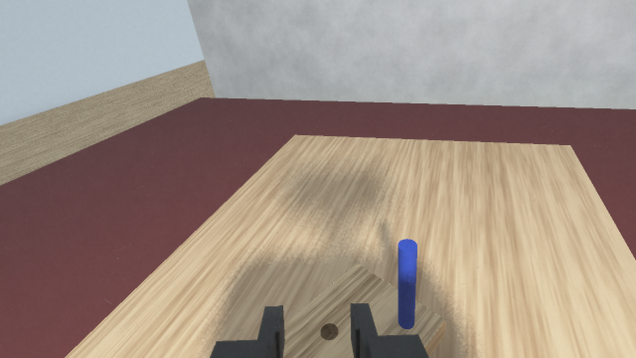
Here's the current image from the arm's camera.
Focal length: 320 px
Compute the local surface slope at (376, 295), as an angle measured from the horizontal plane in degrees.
0 deg
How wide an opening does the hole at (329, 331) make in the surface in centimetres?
1.1 centimetres
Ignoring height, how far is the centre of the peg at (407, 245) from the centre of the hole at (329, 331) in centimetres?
4.5 centimetres
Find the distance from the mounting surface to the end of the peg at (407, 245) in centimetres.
6.0 centimetres
